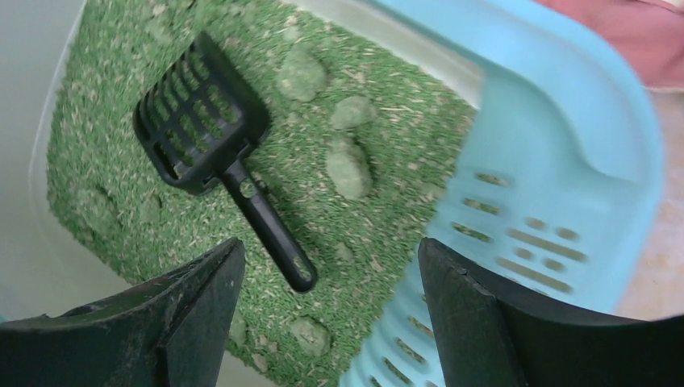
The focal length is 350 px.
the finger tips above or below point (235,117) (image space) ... Below.
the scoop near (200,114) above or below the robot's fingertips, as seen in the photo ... Above.
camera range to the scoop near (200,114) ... 260 mm.
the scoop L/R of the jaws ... Left.
